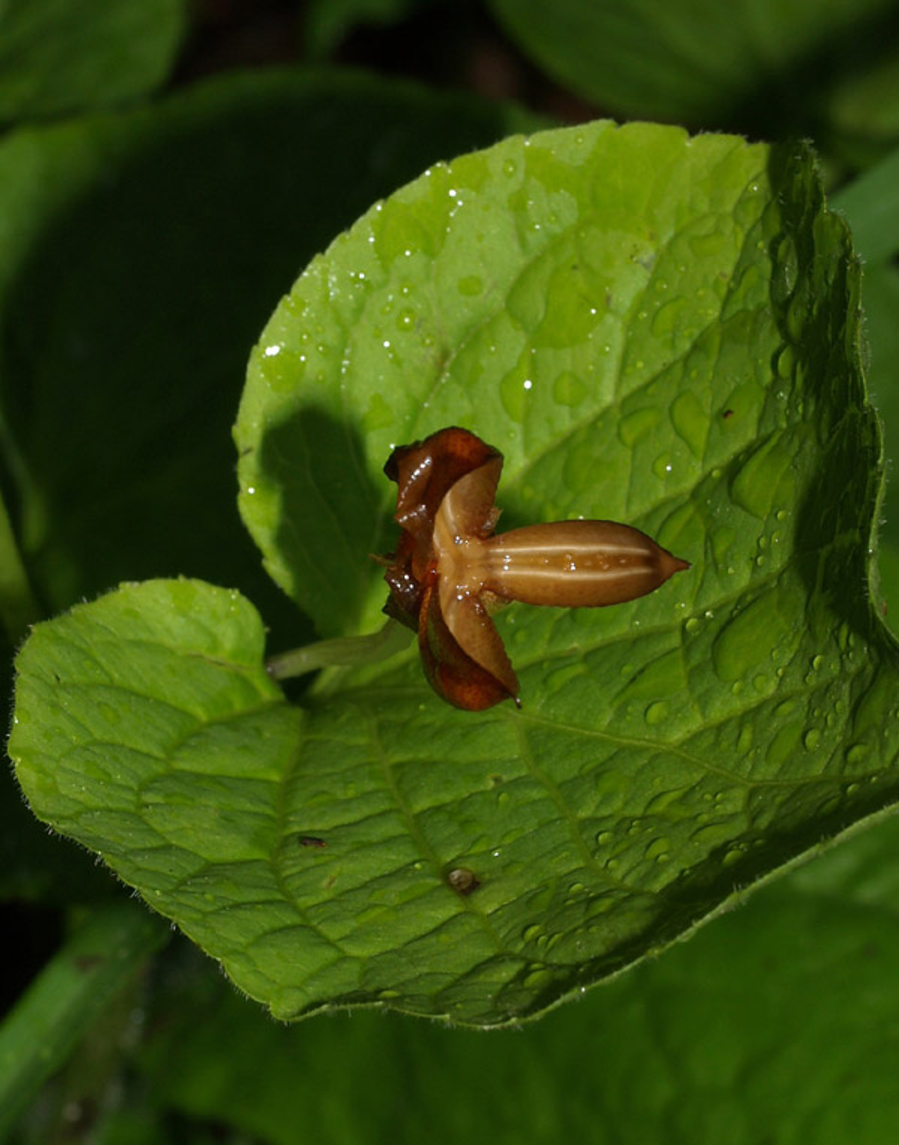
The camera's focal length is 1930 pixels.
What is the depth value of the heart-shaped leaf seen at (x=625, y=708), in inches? 4.9 inches.
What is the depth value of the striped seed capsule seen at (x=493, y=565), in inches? 4.5 inches.
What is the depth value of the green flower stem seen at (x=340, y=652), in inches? 5.3 inches.
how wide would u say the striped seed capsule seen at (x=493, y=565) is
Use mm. 15 millimetres.
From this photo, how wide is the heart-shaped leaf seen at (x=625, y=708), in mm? 65 millimetres.
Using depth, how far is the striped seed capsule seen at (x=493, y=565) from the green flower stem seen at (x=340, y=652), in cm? 2.4 centimetres.
